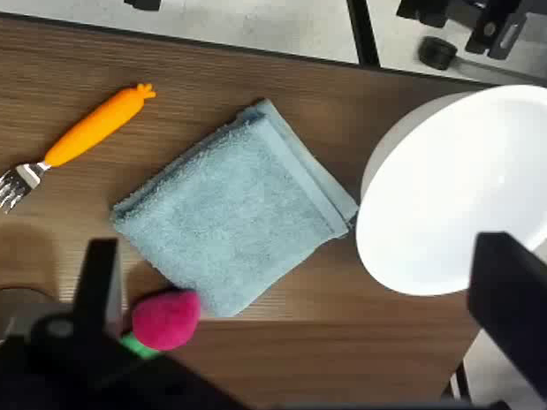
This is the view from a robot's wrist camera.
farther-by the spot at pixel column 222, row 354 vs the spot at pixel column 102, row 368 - 59.9 centimeters
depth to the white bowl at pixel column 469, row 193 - 64.1 centimeters
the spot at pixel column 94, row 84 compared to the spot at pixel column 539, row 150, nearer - the spot at pixel column 94, row 84
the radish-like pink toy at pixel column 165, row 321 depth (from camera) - 59.3 centimeters
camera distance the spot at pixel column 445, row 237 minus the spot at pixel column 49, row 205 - 12.6 centimeters
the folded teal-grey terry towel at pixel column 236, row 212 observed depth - 56.8 centimeters
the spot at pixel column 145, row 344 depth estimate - 60.4 centimeters
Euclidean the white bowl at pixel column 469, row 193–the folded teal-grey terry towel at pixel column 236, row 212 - 22.8 centimeters
